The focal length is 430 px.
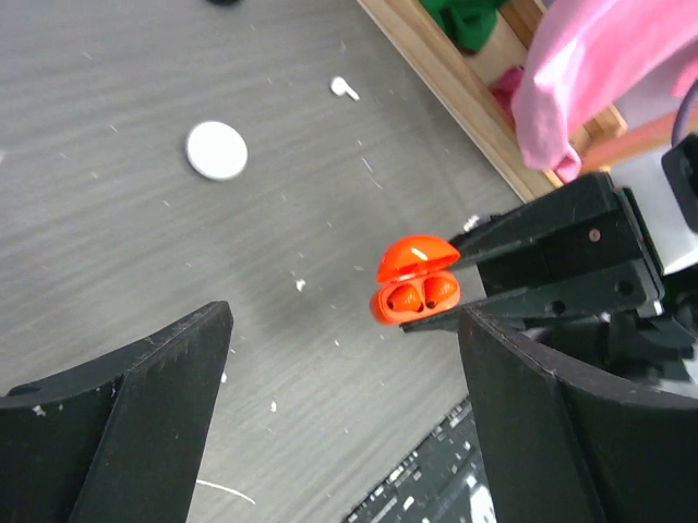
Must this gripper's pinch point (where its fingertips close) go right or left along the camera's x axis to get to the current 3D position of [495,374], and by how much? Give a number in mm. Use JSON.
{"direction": "right", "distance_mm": 41}

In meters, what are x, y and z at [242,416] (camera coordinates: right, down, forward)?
(-0.085, 0.123, 0.338)

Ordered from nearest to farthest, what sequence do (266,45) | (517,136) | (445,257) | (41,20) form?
(445,257) < (41,20) < (266,45) < (517,136)

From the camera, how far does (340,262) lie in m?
0.411

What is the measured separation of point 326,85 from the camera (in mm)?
446

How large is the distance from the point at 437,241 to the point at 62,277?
10.31 inches

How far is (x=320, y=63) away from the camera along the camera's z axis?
1.470 ft

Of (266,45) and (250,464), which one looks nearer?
(250,464)

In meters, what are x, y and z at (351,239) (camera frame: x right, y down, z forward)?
(0.002, -0.023, 0.422)

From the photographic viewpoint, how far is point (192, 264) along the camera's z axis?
1.128ft

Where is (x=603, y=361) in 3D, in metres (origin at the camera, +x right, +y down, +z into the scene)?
(0.272, 0.105, 0.452)

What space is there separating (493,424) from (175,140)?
0.340 metres

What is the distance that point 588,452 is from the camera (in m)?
0.069

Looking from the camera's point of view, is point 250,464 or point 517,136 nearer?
point 250,464

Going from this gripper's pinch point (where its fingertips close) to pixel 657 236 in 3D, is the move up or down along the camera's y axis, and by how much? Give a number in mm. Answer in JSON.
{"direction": "up", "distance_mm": 30}

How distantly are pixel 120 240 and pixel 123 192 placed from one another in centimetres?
3.9

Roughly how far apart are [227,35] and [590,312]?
15.25 inches

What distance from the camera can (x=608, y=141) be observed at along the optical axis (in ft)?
1.900

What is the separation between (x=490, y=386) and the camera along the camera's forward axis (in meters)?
0.115

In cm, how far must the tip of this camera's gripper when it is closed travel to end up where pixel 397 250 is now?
6.9

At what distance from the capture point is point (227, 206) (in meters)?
0.368

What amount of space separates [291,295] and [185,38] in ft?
0.823

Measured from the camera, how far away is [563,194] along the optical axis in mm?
219

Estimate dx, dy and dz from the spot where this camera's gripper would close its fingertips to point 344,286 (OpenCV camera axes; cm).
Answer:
(-0.3, 0.5, 25.8)

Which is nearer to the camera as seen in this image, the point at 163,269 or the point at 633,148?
the point at 163,269

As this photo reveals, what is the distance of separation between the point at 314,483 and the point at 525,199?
0.426 meters

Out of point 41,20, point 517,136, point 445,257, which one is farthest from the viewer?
point 517,136
